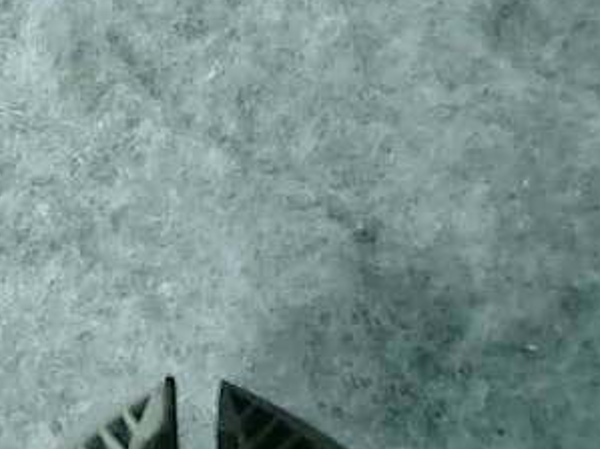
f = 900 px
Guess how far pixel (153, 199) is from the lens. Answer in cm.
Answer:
14.7 centimetres
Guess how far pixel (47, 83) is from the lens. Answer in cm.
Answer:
15.6 centimetres
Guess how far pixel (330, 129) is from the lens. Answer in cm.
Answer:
14.2 centimetres
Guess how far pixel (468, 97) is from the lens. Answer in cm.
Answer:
13.7 centimetres
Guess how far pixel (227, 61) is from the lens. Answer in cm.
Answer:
14.8 centimetres
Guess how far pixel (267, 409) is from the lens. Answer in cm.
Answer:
11.7 centimetres
